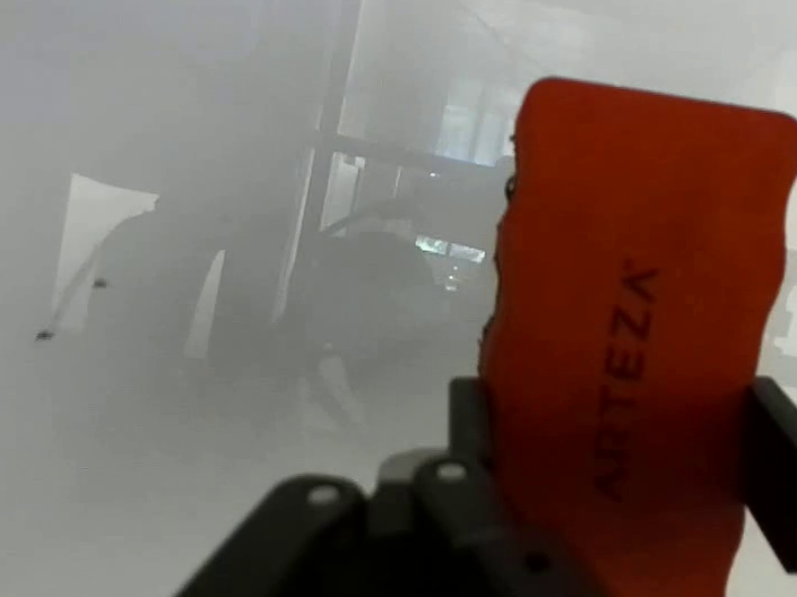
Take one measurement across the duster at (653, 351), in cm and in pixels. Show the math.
Physical span: about 5.1 cm
Edge pixels: (489, 324), (756, 368)
Apparent span = sqrt((756 - 489)^2 + (368 - 324)^2) = 271 px
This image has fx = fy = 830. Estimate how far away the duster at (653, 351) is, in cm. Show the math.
Depth = focal length * physical span / apparent span = 830 * 5.1 / 271 = 15.6 cm
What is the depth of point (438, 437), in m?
0.311
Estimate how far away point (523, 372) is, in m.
0.156
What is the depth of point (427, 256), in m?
0.303
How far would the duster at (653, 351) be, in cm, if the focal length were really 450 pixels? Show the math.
Depth = focal length * physical span / apparent span = 450 * 5.1 / 271 = 8.5 cm
